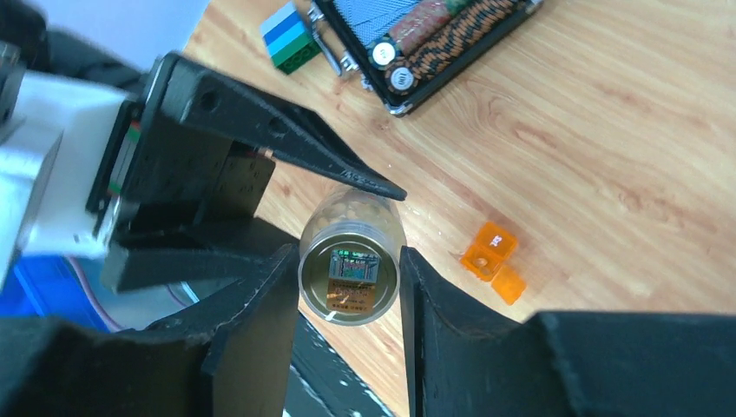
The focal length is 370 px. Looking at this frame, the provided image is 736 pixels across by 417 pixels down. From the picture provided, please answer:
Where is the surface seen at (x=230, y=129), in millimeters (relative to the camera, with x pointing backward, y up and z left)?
(-148, 31, 53)

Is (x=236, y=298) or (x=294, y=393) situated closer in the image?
(x=236, y=298)

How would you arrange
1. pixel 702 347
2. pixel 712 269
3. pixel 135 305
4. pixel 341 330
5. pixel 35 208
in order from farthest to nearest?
1. pixel 135 305
2. pixel 341 330
3. pixel 712 269
4. pixel 35 208
5. pixel 702 347

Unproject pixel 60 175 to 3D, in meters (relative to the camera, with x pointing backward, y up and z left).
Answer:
(-0.129, 0.011, 0.107)

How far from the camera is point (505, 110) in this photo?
429 millimetres

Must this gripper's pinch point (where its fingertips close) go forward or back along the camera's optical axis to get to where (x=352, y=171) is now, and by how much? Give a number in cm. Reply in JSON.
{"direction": "forward", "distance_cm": 3.4}

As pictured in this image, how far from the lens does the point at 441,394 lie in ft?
0.22

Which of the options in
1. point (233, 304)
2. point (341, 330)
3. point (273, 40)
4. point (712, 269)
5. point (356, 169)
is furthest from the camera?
point (273, 40)

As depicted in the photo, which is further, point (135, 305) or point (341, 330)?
point (135, 305)

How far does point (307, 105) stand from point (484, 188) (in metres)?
0.28

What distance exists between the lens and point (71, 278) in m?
0.72

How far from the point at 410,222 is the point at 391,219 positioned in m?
0.30

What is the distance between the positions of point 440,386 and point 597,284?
1.276ft

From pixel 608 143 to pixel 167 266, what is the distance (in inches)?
16.41

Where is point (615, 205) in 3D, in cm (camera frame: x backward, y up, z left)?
(-37.8, 0.1, -25.7)

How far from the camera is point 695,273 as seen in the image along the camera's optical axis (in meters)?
0.35

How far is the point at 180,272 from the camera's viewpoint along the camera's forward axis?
0.543 ft

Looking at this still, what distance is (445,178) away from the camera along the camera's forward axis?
45.2 centimetres

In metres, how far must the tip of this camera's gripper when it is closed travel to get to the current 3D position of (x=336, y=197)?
0.04

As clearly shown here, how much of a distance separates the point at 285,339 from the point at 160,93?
0.319 ft

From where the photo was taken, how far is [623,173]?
377mm

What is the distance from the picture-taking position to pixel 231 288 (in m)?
0.10

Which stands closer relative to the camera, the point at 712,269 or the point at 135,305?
the point at 712,269

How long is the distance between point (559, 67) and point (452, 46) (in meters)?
0.12

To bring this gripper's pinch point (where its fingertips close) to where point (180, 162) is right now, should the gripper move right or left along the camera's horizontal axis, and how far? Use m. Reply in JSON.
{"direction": "left", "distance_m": 0.072}

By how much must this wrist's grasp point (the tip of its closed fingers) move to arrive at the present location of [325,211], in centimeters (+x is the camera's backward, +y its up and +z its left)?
(-1.8, 1.6, 1.2)

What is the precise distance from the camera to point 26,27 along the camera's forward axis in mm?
151
